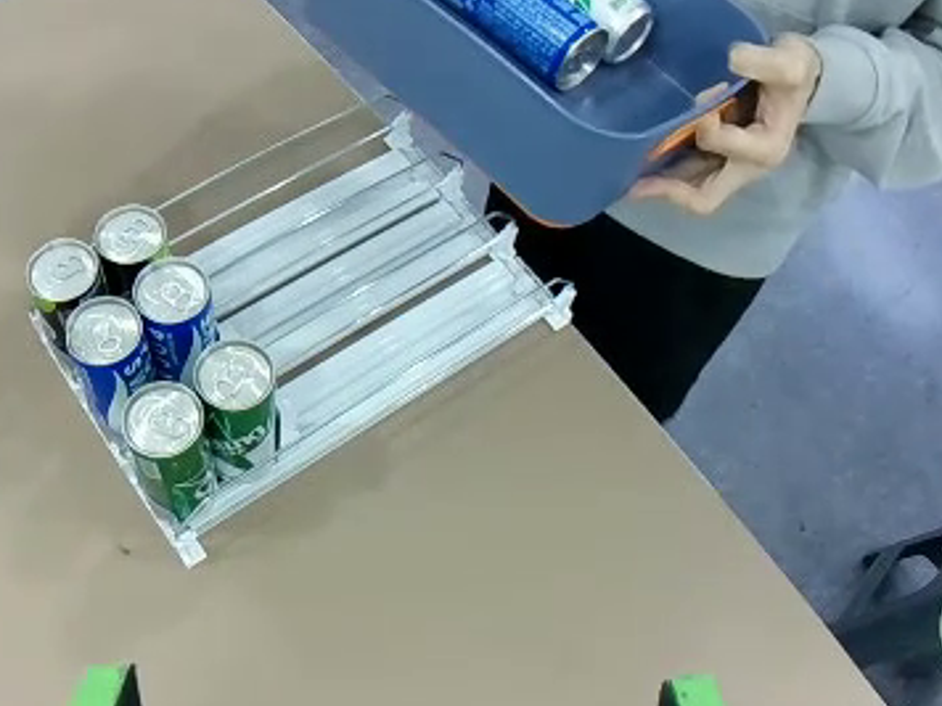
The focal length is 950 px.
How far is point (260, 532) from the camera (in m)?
0.701
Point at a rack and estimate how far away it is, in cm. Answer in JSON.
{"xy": [369, 278], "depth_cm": 79.1}
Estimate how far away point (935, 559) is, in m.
1.599
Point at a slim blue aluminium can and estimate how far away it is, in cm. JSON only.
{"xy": [104, 331], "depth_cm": 59.8}
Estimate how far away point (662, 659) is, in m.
0.684
